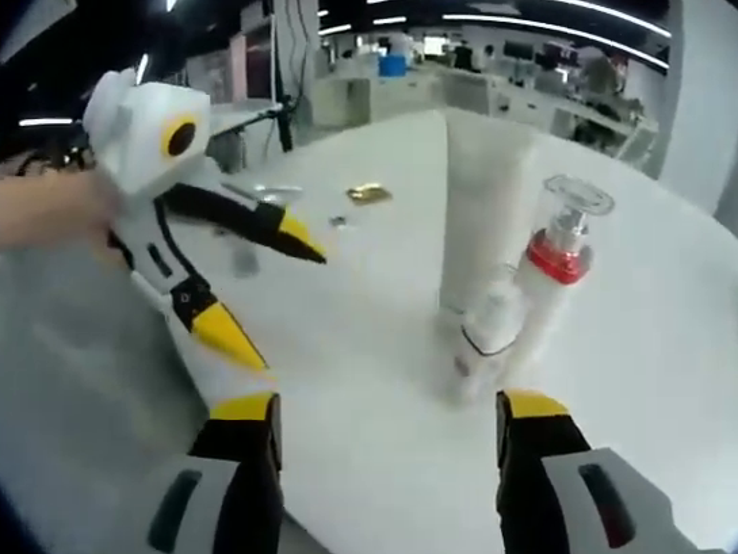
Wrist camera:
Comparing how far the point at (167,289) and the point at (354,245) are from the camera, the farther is the point at (354,245).
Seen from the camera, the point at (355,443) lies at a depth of 0.19 m.
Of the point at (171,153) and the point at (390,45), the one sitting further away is the point at (390,45).
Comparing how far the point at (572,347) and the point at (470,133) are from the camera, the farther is the point at (572,347).
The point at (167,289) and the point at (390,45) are 4.94 m apart.
